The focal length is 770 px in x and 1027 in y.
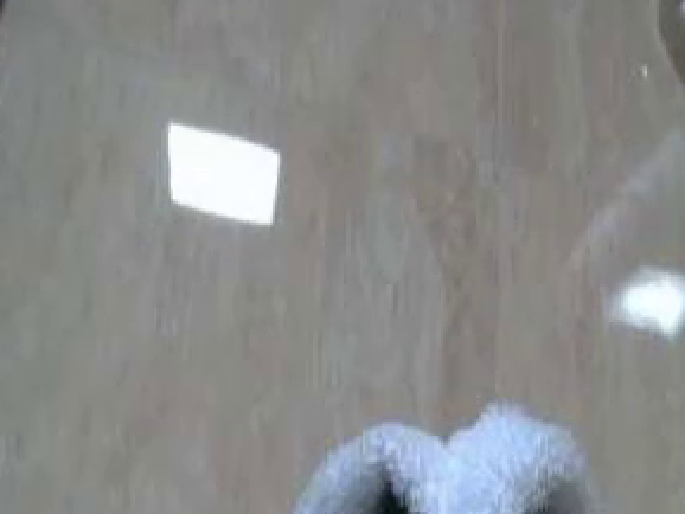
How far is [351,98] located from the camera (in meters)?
0.411

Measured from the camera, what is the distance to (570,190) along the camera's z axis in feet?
1.371

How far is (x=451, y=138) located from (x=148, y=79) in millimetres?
158

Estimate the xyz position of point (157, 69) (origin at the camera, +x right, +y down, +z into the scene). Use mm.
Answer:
(-91, -70, 393)

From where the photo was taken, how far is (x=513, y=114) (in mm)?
427

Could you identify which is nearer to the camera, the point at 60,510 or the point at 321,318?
the point at 60,510

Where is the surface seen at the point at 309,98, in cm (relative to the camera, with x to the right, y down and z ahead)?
(-1.7, -6.2, 40.6)

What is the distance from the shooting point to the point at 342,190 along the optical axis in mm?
392

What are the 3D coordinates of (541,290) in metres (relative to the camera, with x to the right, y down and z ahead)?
(0.104, 0.013, 0.394)

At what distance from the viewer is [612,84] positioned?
0.451 meters

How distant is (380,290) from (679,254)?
17.5 centimetres

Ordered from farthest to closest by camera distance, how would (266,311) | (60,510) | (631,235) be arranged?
(631,235) → (266,311) → (60,510)

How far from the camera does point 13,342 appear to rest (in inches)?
13.38

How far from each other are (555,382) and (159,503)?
0.192 meters

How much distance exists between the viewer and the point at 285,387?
1.169 ft

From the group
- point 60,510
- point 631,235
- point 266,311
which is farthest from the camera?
point 631,235

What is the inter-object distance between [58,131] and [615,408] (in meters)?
0.289

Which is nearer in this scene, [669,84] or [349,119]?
[349,119]

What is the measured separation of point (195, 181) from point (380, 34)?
124 mm

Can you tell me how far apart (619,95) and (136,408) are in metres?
0.302

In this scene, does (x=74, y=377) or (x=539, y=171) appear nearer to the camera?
(x=74, y=377)

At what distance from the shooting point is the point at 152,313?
35.5cm

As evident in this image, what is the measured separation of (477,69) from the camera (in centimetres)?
43.4
